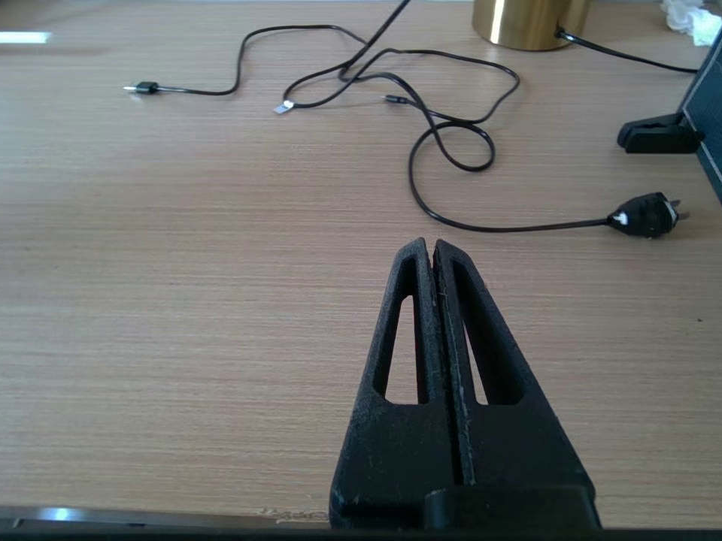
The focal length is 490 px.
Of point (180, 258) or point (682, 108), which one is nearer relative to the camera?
point (180, 258)

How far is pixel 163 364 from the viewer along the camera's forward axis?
0.981 ft

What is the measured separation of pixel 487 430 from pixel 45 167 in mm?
455

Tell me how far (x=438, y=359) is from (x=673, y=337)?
0.27 metres

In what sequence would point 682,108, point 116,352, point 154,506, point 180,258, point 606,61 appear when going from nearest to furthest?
1. point 154,506
2. point 116,352
3. point 180,258
4. point 682,108
5. point 606,61

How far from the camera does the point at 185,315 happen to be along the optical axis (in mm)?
319

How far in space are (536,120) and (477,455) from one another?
1.331 feet

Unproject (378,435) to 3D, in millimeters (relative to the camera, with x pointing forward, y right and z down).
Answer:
(76, 3, 26)

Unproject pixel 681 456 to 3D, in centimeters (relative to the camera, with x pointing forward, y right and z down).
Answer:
(24.9, 17.3, 10.1)

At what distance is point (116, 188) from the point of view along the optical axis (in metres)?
0.40

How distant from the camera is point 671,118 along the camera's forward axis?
0.39m

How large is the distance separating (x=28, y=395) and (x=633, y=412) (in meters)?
0.35

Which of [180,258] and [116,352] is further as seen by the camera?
[180,258]

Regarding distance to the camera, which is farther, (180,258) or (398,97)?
(398,97)

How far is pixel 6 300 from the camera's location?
336mm

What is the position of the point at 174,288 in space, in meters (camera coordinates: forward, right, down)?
(0.332, -0.126, 0.012)

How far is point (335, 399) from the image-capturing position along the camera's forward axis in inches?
10.98

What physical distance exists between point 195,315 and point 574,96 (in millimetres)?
378

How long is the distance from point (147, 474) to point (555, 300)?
26.0 cm

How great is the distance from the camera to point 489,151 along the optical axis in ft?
1.30

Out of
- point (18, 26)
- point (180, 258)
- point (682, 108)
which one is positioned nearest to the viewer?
point (180, 258)

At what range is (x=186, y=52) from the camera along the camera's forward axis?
1.683 feet

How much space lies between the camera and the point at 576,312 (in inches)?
11.99
